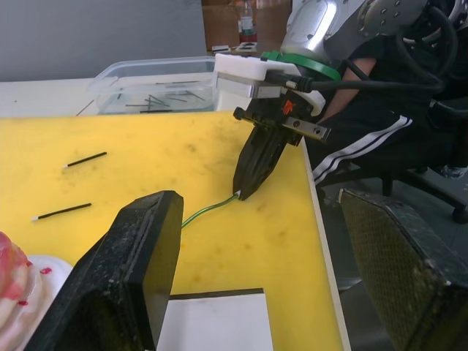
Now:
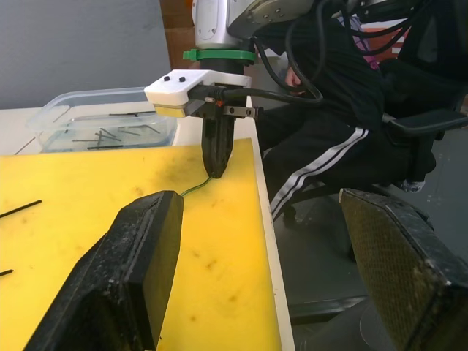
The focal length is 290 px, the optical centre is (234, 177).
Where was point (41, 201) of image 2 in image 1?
[106, 153]
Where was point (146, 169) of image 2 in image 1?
[196, 130]
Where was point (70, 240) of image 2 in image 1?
[135, 184]
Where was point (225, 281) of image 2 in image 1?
[275, 221]
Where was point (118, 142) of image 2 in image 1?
[167, 107]
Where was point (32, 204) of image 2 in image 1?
[99, 155]
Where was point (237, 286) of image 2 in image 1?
[285, 225]
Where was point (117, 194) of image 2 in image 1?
[171, 149]
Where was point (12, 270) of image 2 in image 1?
[91, 204]
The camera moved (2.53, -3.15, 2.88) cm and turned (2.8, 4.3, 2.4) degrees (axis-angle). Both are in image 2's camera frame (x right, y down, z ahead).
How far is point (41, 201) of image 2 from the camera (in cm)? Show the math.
In image 1: (106, 153)
Lens distortion: small
With the camera's turn undone = (106, 153) rotated by (-2.8, -4.3, -2.4) degrees = (79, 173)
Disparity in x = 79 - 41 = 38 px
Pixels from centre = 79 - 234 = -155 px
Depth = (focal length × move right - pixels from centre × move ahead) / disparity = (290 × 2.53 - (-155) × 2.88) / 38 = (733.7 - (-446.4)) / 38 = 1180.1 / 38 = 31.1 cm
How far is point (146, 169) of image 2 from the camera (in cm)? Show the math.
In image 1: (196, 130)
Lens distortion: small
With the camera's turn undone = (196, 130) rotated by (-2.8, -4.3, -2.4) degrees = (172, 146)
Disparity in x = 172 - 146 = 26 px
Pixels from centre = 172 - 234 = -62 px
Depth = (focal length × move right - pixels from centre × move ahead) / disparity = (290 × 2.53 - (-62) × 2.88) / 26 = (733.7 - (-178.56)) / 26 = 912.26 / 26 = 35.1 cm
